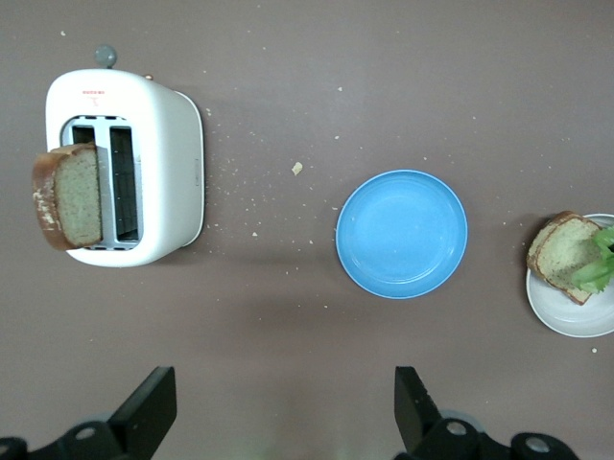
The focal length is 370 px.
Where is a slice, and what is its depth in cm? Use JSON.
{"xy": [64, 172], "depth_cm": 35.8}
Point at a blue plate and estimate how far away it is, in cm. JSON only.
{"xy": [401, 225], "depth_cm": 57.5}
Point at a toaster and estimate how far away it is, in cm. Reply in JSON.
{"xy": [144, 125], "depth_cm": 40.1}
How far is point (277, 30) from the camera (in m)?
0.53
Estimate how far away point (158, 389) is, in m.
0.13
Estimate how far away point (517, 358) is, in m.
0.62
